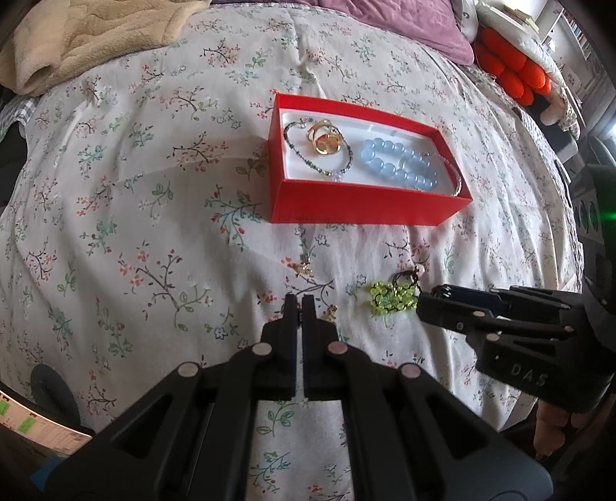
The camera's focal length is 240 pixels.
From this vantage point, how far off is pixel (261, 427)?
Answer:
12.5 centimeters
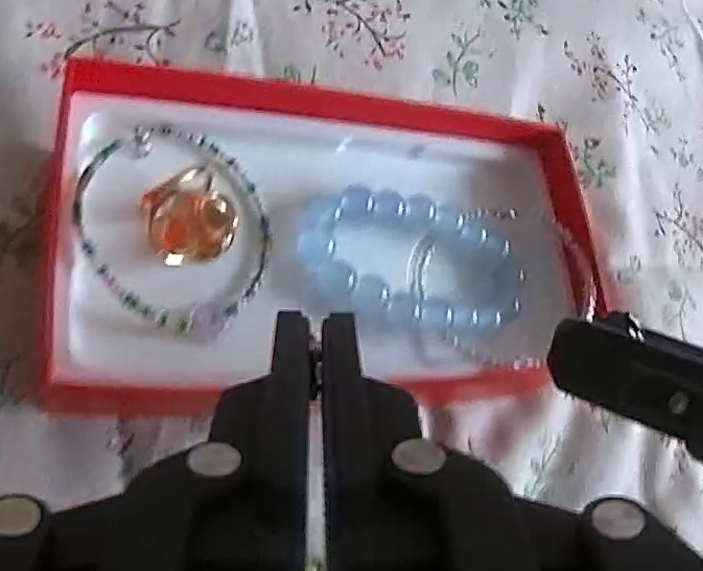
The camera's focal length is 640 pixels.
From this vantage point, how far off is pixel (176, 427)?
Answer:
19.7 centimeters
